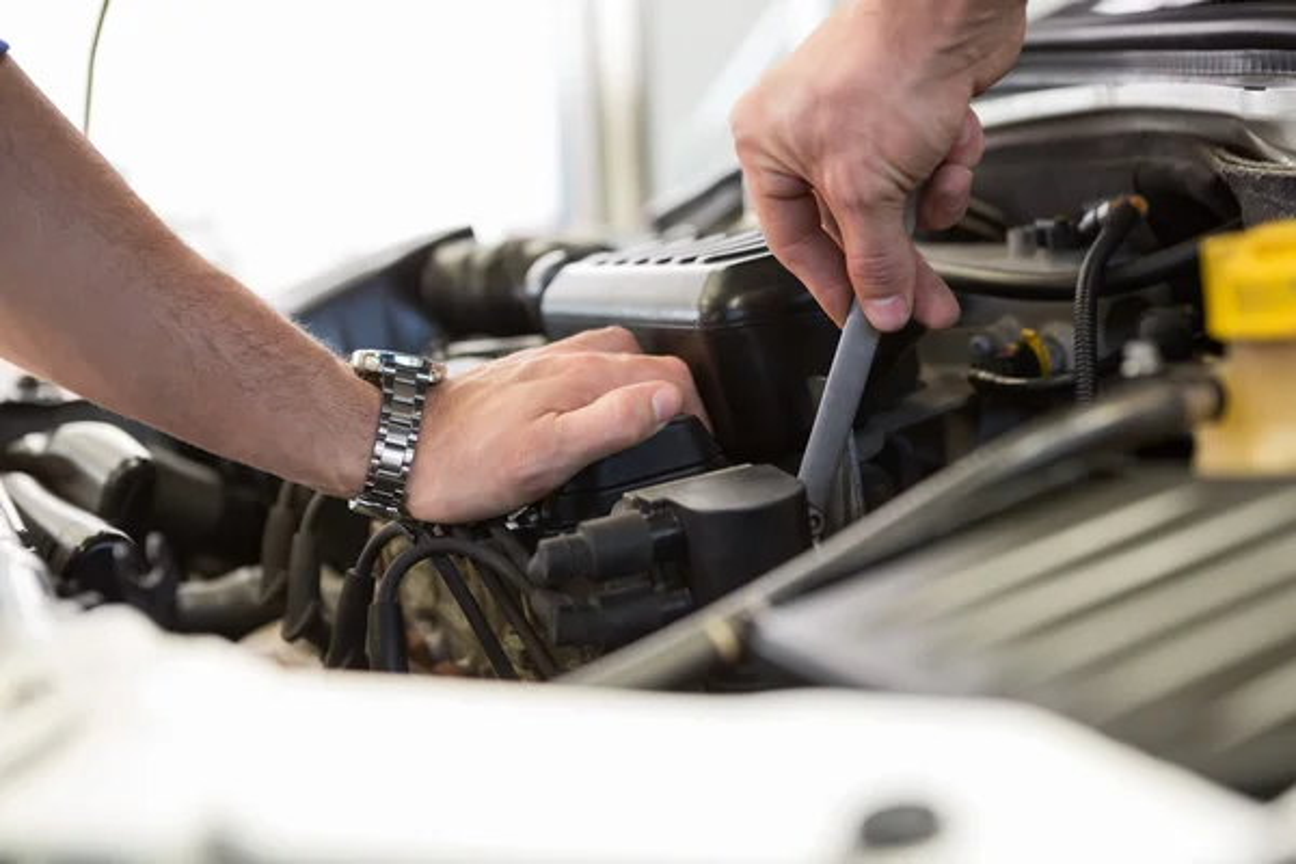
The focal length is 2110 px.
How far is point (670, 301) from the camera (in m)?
1.052
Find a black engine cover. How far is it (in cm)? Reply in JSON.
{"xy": [724, 333], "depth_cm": 101.3}
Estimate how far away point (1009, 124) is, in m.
1.204
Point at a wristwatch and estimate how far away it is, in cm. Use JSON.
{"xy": [394, 426], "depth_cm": 104.9}
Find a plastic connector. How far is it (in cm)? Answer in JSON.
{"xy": [605, 549], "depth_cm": 85.2}
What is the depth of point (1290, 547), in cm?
70.3
